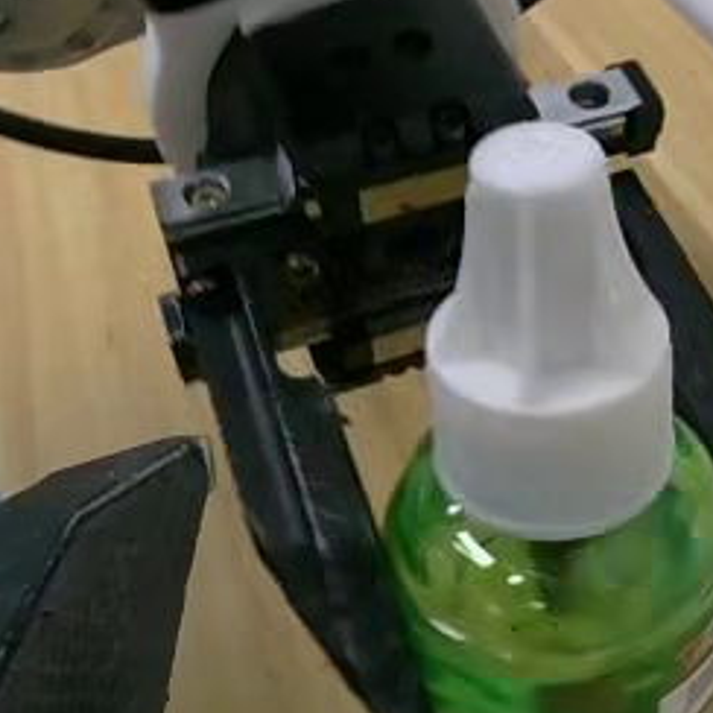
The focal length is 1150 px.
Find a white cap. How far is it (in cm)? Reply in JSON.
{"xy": [547, 343], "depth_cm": 10.3}
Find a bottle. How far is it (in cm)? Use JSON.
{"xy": [559, 527], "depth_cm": 11.4}
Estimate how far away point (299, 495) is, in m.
0.135
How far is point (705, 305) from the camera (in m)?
0.164
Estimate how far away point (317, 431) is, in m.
0.144
